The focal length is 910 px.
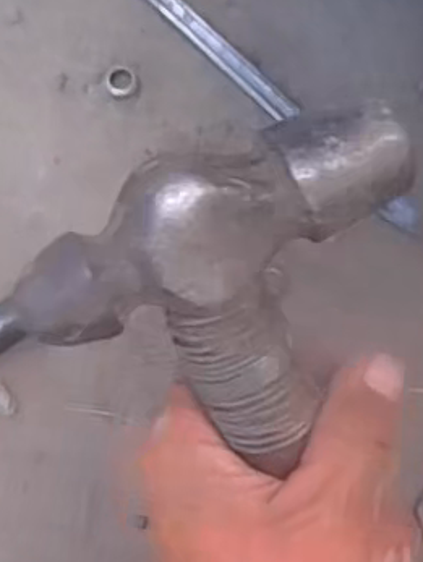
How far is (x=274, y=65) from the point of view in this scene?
24.82 inches

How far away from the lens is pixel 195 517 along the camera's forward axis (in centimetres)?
29.1

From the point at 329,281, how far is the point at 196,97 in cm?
15.4

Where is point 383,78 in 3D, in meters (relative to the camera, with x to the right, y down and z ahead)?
(0.118, -0.141, 0.628)

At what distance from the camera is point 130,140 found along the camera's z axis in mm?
614

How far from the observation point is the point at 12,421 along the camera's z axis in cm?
57.0

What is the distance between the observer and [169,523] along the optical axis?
296mm

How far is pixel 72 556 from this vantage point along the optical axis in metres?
0.567

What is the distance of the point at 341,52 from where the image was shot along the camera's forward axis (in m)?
0.635

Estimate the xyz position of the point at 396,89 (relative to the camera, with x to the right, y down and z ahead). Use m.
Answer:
(0.126, -0.132, 0.625)

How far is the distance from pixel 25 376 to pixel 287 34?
30.0 cm

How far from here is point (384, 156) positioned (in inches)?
10.56

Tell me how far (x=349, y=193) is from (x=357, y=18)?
414 mm

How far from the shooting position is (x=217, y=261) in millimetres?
263

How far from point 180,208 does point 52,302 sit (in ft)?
0.150

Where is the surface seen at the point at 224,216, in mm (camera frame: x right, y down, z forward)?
(4, -19, 261)
